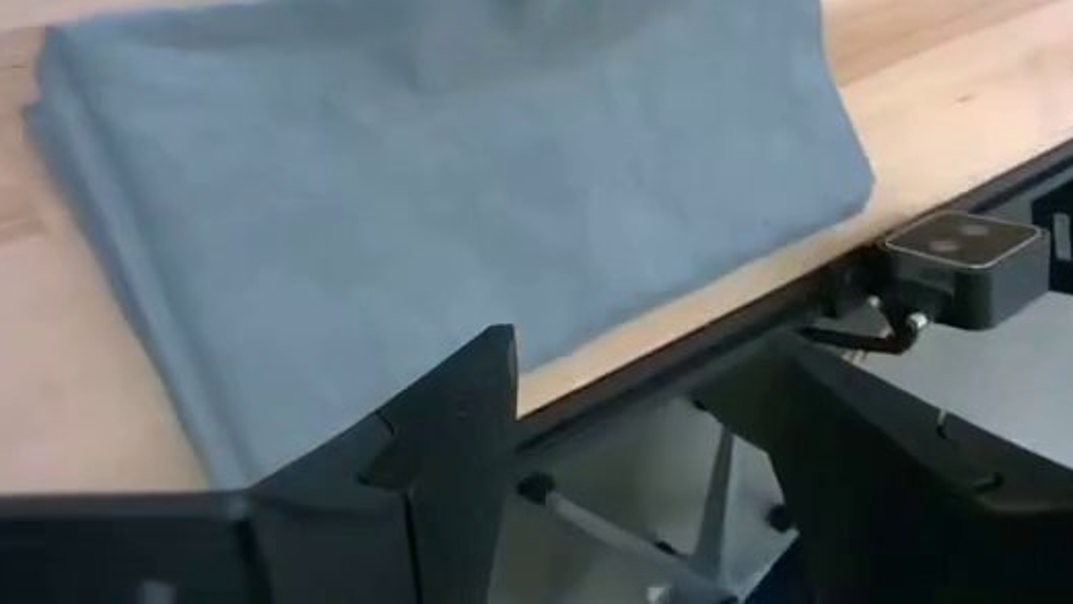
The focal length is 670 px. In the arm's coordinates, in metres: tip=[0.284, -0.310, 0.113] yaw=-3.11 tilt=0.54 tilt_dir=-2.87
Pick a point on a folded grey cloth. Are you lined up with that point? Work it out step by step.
Folded grey cloth: at (450, 172)
Going straight down, the gripper lands at: (423, 230)
Gap right in the picture ≈ 0.010 m
Gap up in the picture ≈ 0.018 m
Picture right, in the arm's axes = (cos(yaw), sin(yaw)) = (cos(-3.11), sin(-3.11)) = (-1.000, -0.032)
Picture up, in the arm's axes = (-sin(yaw), cos(yaw)) = (0.032, -1.000)
Move = gap right × picture right + gap up × picture up = 0.010 × (-1.000, -0.032) + 0.018 × (0.032, -1.000) = (-0.009, -0.018) m
New position = tip + move = (0.284, -0.310) + (-0.009, -0.018) = (0.275, -0.328) m
Length of the move = √((-0.009)² + (-0.018)²) = 0.02012 m
Lined up (within 0.02 m)? 0.02012 ≥ 0.02, so no
